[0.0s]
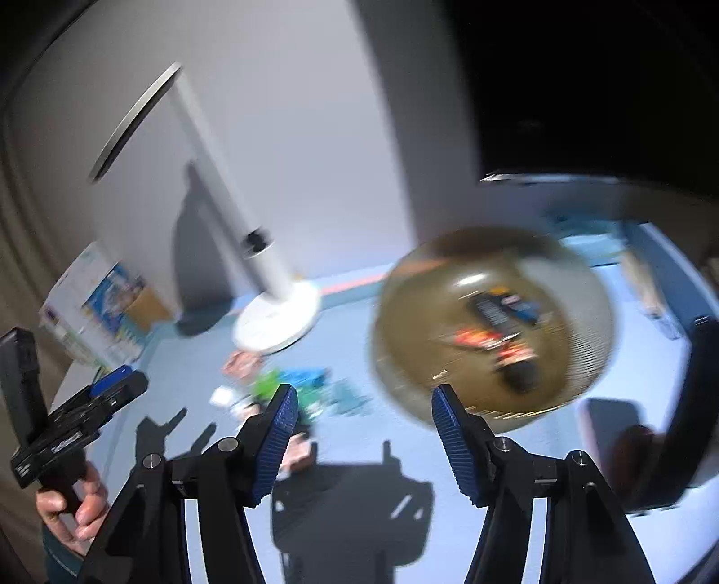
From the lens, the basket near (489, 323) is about 0.31 m away.
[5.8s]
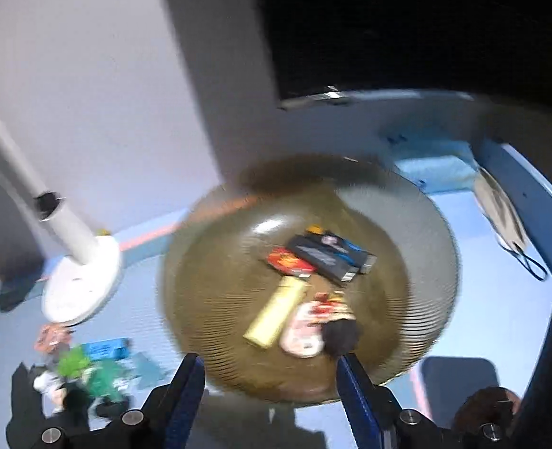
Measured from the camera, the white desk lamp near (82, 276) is 0.36 m away.
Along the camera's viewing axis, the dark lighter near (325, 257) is 0.31 m out.
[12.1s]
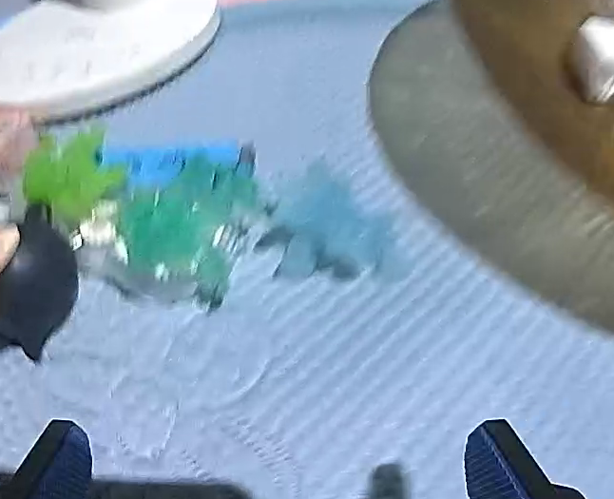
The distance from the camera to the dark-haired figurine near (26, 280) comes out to 0.17 m.
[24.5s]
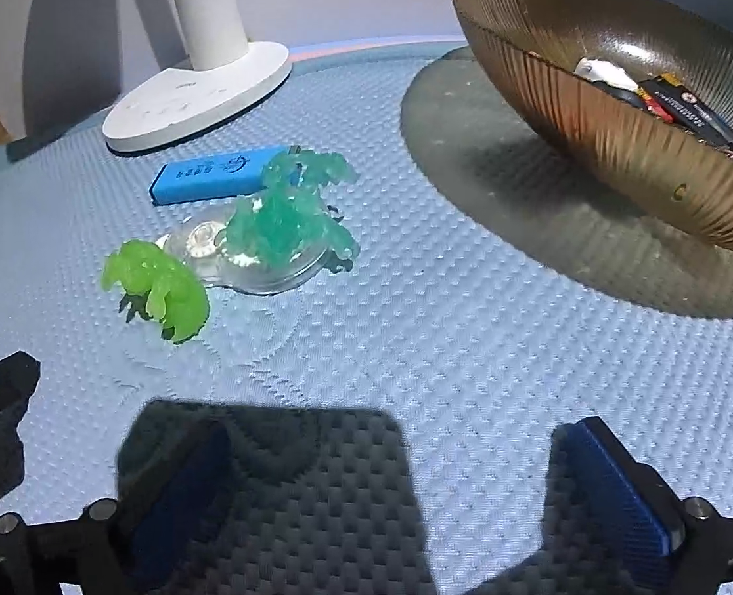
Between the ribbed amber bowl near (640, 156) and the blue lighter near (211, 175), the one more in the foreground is the ribbed amber bowl.
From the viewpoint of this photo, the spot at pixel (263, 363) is 0.13 m away.
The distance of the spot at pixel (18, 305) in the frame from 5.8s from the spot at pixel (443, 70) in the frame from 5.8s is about 0.71 m.
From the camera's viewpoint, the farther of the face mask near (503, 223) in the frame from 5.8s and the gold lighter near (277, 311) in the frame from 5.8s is the face mask.
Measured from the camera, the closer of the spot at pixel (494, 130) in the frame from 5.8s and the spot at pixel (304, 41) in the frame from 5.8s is the spot at pixel (304, 41) in the frame from 5.8s.
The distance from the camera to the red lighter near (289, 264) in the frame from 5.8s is 0.31 m.
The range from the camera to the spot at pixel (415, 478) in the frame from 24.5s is 0.10 m.
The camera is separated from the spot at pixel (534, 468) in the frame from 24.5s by 0.10 m.
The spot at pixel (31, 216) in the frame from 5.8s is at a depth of 0.38 m.
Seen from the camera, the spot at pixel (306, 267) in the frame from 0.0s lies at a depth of 0.49 m.
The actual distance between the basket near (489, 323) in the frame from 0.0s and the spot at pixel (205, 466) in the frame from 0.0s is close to 0.32 m.
